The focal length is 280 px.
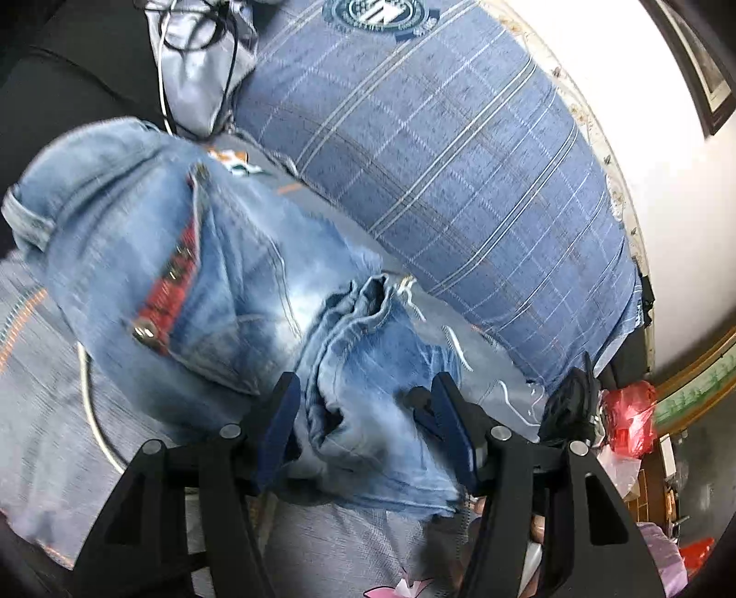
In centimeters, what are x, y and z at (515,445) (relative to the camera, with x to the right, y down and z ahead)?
(4.5, 4.3, 6.8)

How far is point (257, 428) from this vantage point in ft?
0.26

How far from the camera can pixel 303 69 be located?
282 mm

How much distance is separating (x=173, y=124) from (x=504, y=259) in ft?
1.71

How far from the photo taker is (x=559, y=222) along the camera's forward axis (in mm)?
418

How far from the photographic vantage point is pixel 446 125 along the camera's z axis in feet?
1.11

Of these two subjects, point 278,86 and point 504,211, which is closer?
point 278,86

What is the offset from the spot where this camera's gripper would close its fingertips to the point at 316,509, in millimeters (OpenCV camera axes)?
(-33, 107, 22)

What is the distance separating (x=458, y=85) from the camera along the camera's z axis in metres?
0.31

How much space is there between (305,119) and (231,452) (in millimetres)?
395

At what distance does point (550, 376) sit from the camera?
608mm

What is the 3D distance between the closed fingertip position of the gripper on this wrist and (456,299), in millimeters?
394

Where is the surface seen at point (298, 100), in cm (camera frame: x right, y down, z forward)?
(-9.3, -27.9, 30.7)

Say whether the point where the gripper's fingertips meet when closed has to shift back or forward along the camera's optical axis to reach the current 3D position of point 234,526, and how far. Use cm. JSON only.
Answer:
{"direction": "back", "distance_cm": 8.9}

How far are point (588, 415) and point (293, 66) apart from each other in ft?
1.64

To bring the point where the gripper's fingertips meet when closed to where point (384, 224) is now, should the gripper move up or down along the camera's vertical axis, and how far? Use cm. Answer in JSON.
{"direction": "up", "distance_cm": 15.2}

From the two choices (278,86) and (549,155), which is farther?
(549,155)

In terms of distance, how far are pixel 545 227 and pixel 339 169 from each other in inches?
14.63

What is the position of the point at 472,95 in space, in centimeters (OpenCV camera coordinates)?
(16.0, -30.9, 31.4)

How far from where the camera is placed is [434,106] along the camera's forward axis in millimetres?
324

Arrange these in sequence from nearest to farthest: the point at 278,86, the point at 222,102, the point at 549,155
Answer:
the point at 222,102 < the point at 278,86 < the point at 549,155

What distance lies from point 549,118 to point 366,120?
1.055 ft

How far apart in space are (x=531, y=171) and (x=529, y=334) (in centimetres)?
33.5

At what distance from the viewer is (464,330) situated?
40.1cm

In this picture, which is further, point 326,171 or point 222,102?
point 326,171

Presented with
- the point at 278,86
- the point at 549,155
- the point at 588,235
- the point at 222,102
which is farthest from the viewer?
the point at 588,235

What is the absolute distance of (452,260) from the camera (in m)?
0.45
